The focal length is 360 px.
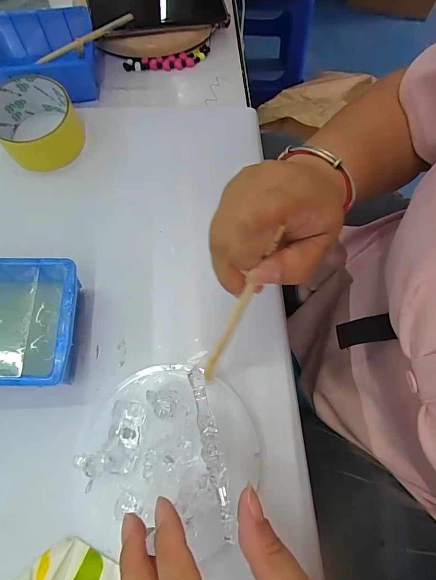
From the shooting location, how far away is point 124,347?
307 millimetres

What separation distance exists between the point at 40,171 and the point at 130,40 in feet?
0.65

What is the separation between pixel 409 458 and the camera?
1.054 ft

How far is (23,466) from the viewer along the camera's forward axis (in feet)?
0.91

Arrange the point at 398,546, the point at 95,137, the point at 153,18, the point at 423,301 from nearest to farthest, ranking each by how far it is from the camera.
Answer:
the point at 423,301, the point at 398,546, the point at 95,137, the point at 153,18

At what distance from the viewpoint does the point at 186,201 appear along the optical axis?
0.37m

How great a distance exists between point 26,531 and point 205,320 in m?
0.20

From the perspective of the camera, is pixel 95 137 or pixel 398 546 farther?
pixel 95 137

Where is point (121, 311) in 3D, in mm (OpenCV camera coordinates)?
(-86, 18, 317)

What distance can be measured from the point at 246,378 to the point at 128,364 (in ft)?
0.32

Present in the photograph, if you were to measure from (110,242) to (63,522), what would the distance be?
0.23 metres

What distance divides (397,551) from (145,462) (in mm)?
224

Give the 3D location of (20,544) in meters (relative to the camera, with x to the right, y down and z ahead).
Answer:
(-0.138, 0.177, 0.256)

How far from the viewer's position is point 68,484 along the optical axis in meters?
0.27

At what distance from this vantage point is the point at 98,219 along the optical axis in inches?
13.71

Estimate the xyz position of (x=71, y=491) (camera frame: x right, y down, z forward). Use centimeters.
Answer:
(-10.8, 14.7, 26.9)

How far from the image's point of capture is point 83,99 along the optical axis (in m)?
0.40

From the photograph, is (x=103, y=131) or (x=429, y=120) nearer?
(x=429, y=120)

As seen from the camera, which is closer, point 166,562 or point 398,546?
point 166,562

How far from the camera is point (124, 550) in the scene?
175 millimetres

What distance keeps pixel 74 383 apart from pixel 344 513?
0.25m

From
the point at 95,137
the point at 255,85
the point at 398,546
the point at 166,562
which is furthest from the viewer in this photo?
the point at 255,85

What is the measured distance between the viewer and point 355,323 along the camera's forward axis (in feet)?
1.09
